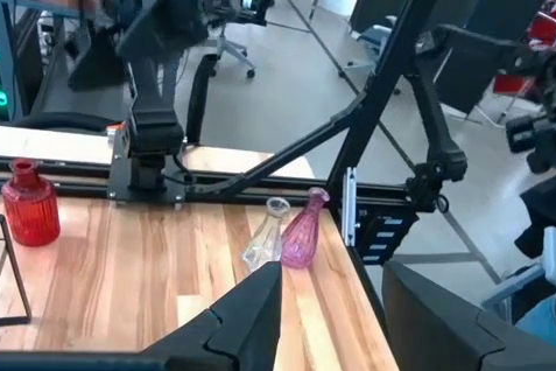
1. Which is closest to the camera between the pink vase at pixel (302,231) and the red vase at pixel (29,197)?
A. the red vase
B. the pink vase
A
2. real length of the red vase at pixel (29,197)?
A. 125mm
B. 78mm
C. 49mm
A
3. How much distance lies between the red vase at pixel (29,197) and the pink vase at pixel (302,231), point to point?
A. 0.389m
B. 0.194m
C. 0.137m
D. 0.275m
A
